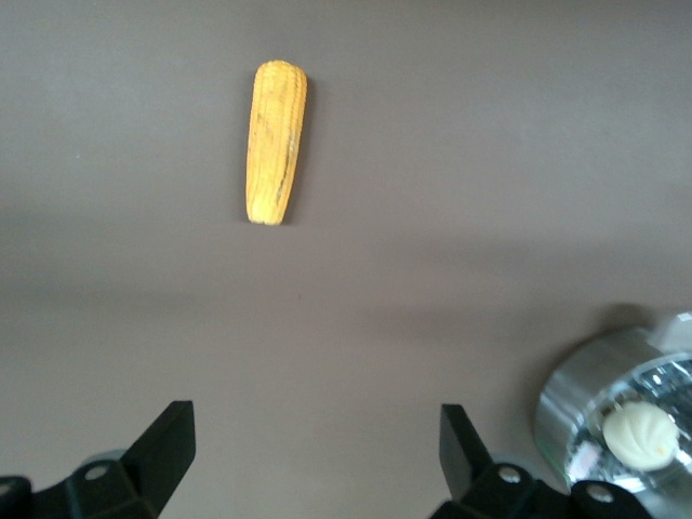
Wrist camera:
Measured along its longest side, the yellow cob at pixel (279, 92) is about 15.1 cm.
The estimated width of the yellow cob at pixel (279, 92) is 4.7 cm.
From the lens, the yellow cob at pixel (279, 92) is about 38.4 cm away.
